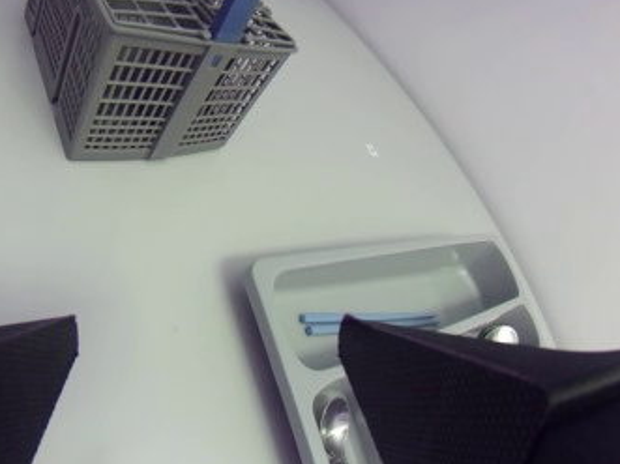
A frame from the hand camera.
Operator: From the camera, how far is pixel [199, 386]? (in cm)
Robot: 24
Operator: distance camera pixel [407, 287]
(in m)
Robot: 0.42
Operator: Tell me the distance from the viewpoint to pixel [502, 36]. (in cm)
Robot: 64
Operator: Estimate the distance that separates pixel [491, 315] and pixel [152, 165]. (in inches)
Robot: 14
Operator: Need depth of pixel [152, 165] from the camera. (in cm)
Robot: 31
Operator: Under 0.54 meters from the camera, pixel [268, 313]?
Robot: Yes.
